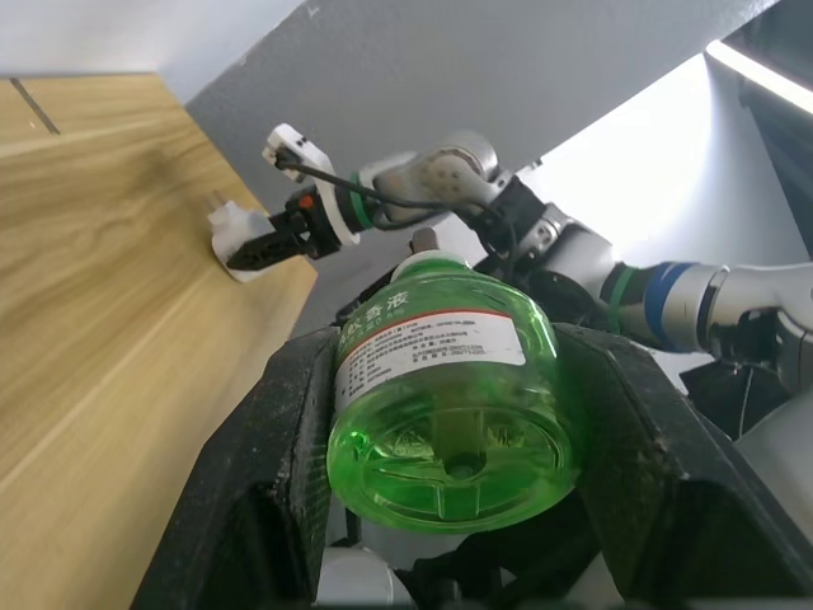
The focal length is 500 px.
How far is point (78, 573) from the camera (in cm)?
22.3
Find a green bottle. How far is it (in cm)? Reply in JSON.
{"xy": [445, 395], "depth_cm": 6.8}
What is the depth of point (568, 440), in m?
0.073
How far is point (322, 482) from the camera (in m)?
0.074
